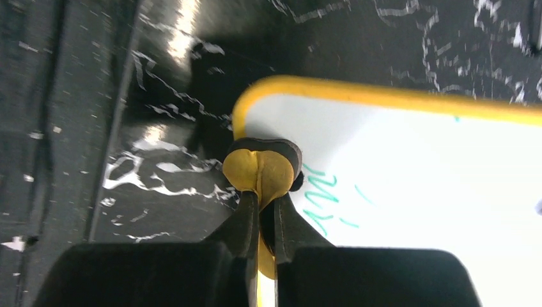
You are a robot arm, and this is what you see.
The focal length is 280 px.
Farther one, pixel <526, 22> or the whiteboard seen at <415, 179>?
A) pixel <526, 22> B) the whiteboard seen at <415, 179>
Answer:
A
Is pixel <349, 94> nearer than 20 cm to the camera or not?
A) No B) Yes
Answer:
B
Give the depth of pixel <295, 91> relative to the camera.
A) 11 cm B) 16 cm C) 22 cm D) 8 cm
Answer:
A
Tell me the distance from the camera to pixel <234, 158>.
A) 26 cm B) 12 cm C) 3 cm D) 6 cm
Answer:
B
